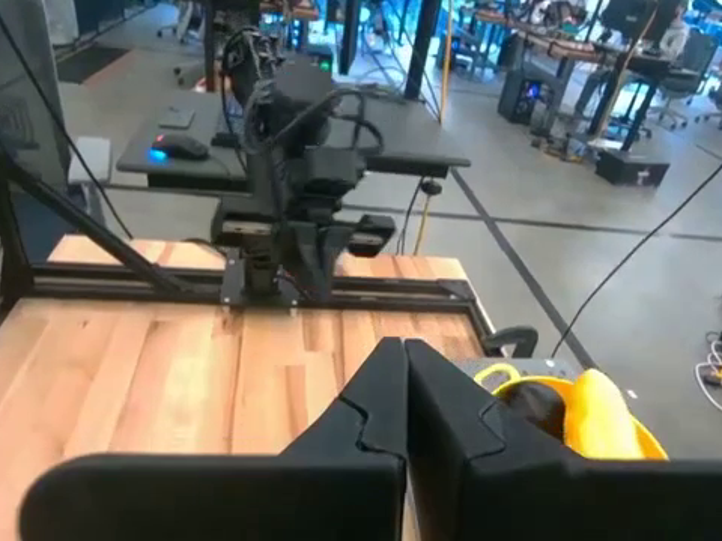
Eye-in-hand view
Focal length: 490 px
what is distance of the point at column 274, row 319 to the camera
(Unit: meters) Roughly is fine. Estimated at 0.8 meters.
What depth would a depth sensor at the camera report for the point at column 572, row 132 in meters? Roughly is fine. Roughly 4.6 meters.
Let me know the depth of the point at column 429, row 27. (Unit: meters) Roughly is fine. Approximately 1.4 meters.
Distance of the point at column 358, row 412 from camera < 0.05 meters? No
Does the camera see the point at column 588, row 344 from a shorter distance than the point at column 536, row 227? Yes
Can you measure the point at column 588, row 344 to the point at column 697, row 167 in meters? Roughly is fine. Somewhere around 3.8 meters.
